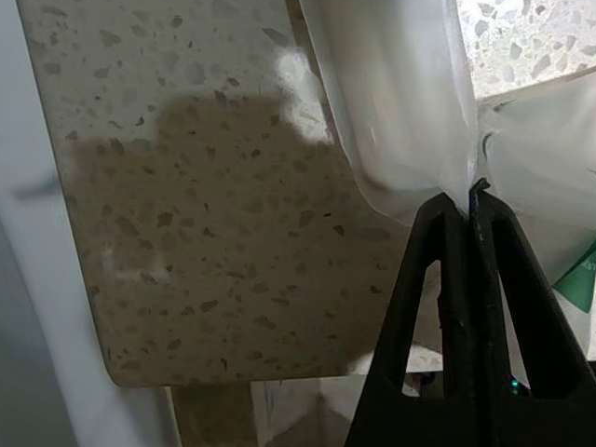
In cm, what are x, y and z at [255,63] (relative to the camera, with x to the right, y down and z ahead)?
(-0.9, -3.6, 14.3)

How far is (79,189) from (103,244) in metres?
0.015

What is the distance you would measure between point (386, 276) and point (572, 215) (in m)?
0.052

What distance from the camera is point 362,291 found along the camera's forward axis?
16.4cm

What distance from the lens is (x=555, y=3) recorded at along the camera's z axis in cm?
13.1

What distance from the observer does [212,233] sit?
6.35 inches

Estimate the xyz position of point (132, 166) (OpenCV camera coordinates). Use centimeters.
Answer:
(-3.8, -1.4, 15.6)

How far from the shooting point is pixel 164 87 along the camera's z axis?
14.8 centimetres

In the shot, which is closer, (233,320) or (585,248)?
(585,248)

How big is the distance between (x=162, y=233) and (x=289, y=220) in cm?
3.2

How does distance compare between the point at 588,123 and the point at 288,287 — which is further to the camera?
the point at 288,287

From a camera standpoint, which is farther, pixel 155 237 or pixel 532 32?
pixel 155 237

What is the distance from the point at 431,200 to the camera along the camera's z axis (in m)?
0.127

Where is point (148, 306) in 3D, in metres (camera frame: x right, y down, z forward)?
(-0.039, 0.022, 0.171)

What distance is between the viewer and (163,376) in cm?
18.0

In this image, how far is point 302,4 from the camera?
0.445 ft

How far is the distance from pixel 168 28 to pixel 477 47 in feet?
0.227

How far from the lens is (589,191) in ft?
0.417

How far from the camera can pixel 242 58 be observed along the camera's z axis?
0.469 ft

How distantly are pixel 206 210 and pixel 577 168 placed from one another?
0.090 meters

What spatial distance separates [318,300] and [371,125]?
0.055 metres
